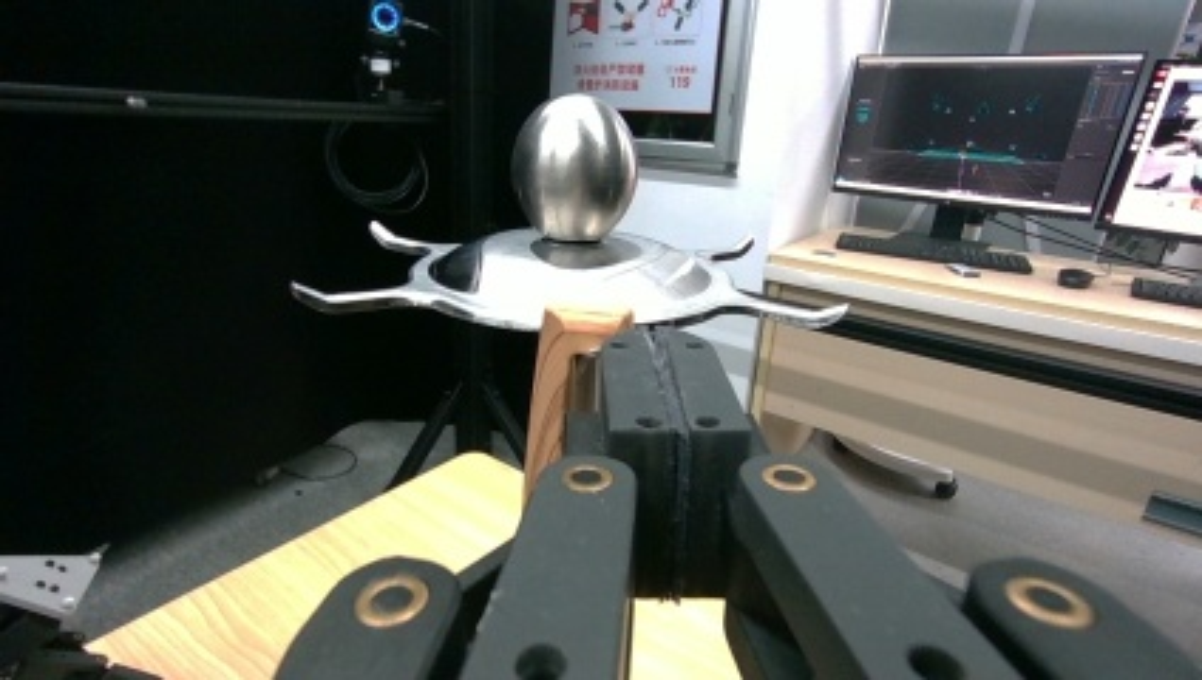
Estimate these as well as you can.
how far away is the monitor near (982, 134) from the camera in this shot ~146.3cm.
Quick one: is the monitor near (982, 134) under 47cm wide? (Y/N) Y.
